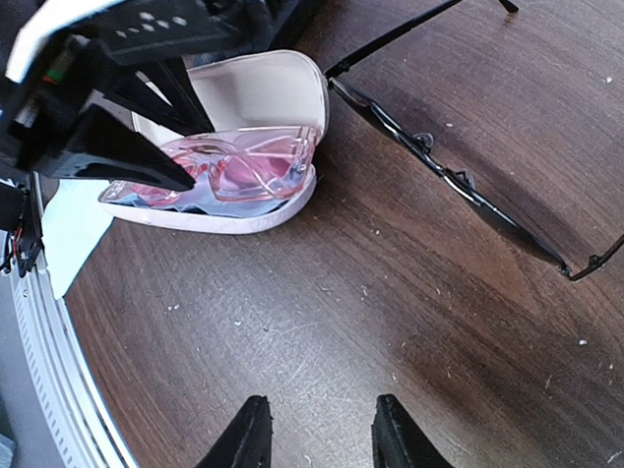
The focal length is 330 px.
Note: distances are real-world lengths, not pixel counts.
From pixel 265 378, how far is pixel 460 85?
0.198 m

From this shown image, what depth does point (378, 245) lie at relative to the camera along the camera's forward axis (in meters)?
0.164

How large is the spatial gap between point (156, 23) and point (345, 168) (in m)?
0.131

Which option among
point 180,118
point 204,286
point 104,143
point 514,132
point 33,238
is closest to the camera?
point 104,143

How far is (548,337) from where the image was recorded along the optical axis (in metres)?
0.121

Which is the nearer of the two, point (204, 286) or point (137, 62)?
point (137, 62)

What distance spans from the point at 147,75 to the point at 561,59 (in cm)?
23.2

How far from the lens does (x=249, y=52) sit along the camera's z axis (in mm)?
194

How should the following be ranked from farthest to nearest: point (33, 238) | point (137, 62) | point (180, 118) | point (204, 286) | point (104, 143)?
point (33, 238) > point (204, 286) > point (180, 118) > point (104, 143) > point (137, 62)

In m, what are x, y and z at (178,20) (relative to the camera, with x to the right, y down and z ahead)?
(-0.031, -0.049, 0.062)

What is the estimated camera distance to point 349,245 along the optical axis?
170 millimetres

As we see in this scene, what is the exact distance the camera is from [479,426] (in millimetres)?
124

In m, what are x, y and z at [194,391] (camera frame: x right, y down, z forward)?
(-0.074, 0.099, 0.186)

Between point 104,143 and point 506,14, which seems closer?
point 104,143

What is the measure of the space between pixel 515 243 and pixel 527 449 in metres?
0.101

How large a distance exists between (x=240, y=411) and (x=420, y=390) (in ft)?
0.312

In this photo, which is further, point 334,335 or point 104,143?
point 334,335

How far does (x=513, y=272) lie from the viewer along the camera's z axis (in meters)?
0.135

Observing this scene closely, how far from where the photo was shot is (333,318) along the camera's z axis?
6.47 inches

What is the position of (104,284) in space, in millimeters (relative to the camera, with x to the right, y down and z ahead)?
(-175, 43, 243)

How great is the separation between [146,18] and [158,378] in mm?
214

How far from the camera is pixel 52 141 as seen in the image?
0.100 m

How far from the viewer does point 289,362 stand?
16.7 cm
